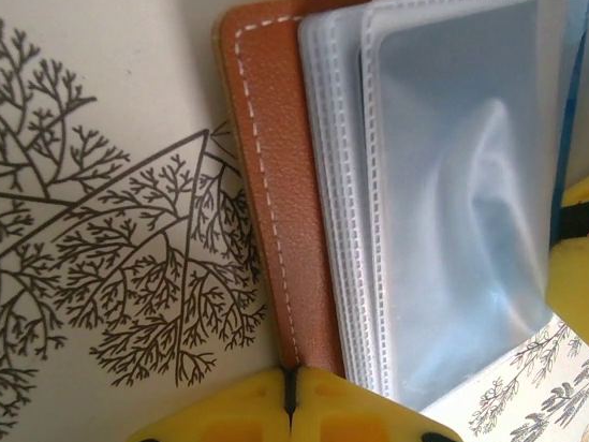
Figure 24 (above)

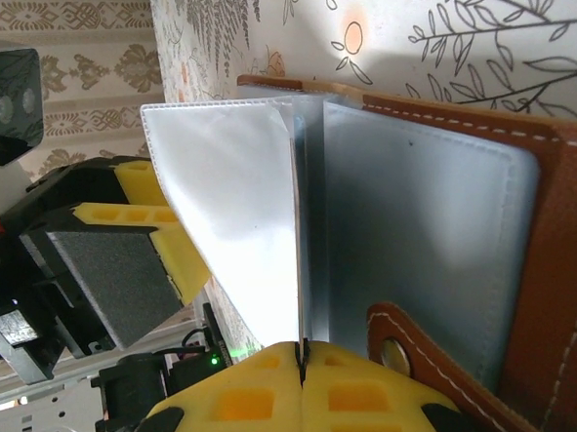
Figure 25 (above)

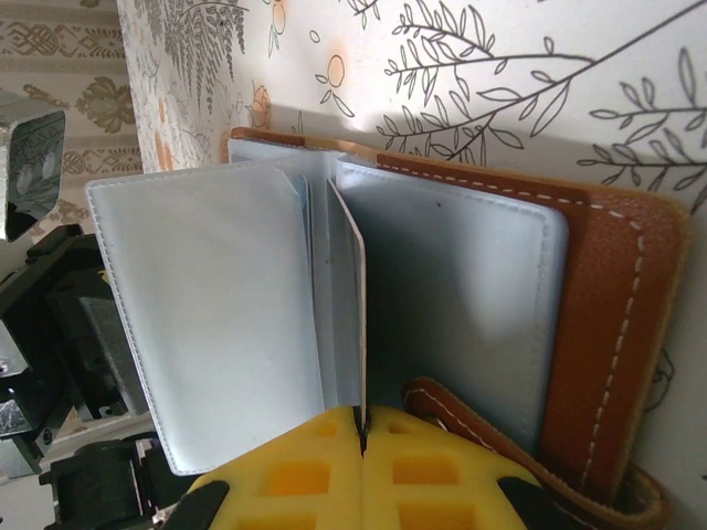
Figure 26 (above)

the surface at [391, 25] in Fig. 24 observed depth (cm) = 7.0
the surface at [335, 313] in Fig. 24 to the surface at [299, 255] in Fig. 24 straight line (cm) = 1.8
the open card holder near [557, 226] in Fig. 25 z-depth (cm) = 5.6
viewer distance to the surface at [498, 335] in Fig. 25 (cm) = 6.9
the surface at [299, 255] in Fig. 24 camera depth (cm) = 7.8
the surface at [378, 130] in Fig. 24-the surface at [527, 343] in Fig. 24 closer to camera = surface at [378, 130] in Fig. 24
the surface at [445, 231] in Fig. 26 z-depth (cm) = 8.5
